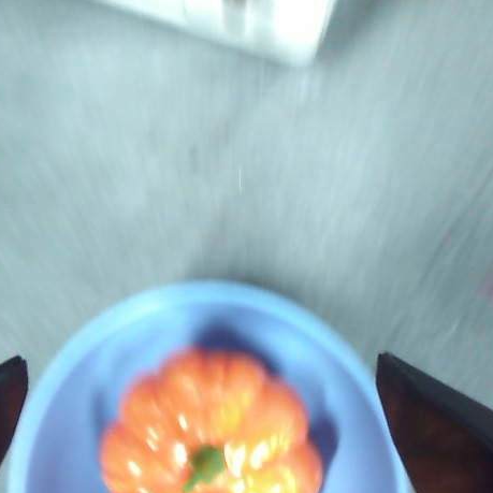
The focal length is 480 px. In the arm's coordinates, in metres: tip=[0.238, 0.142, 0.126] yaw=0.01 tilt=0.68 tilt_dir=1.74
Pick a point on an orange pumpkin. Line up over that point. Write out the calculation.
Orange pumpkin: at (208, 437)
Going straight down, the gripper lands at: (220, 380)
Error right in the image ≈ -0.004 m
Error up in the image ≈ -0.019 m
Image right, in the arm's axes = (cos(yaw), sin(yaw)) = (cos(0.01), sin(0.01)) = (1.000, 0.010)
Image up, in the arm's axes = (-sin(yaw), cos(yaw)) = (-0.010, 1.000)
Move = error right · image right + error up · image up = -0.004 · (1.000, 0.010) + (-0.019) · (-0.010, 1.000) = (-0.004, -0.019) m
New position = tip + move = (0.238, 0.142) + (-0.004, -0.019) = (0.234, 0.123) m
Distance to move = √((-0.004)² + (-0.019)²) = 0.019 m
Already lined up (within 0.02 m)? 0.019 < 0.02, so yes
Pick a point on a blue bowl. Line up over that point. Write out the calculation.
Blue bowl: at (125, 344)
Going straight down, the gripper lands at: (220, 380)
Error right in the image ≈ -0.041 m
Error up in the image ≈ 0.015 m
Image right, in the arm's axes = (cos(yaw), sin(yaw)) = (cos(0.01), sin(0.01)) = (1.000, 0.010)
Image up, in the arm's axes = (-sin(yaw), cos(yaw)) = (-0.010, 1.000)
Move = error right · image right + error up · image up = -0.041 · (1.000, 0.010) + 0.015 · (-0.010, 1.000) = (-0.041, 0.015) m
New position = tip + move = (0.238, 0.142) + (-0.041, 0.015) = (0.197, 0.157) m
Distance to move = √((-0.041)² + 0.015²) = 0.044 m
Already lined up (within 0.02 m)? 0.044 ≥ 0.02, so no
